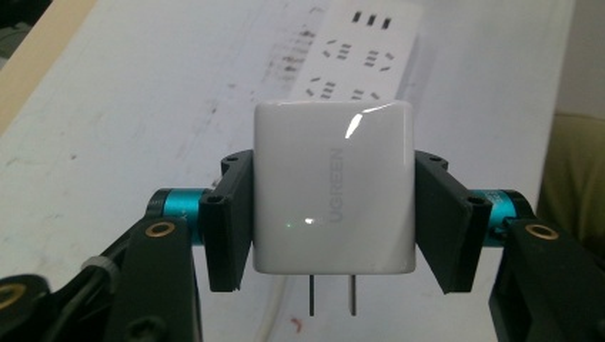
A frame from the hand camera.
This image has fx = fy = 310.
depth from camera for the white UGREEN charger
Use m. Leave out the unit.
0.092
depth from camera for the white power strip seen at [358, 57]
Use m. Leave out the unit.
0.273
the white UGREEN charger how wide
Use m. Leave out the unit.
0.048
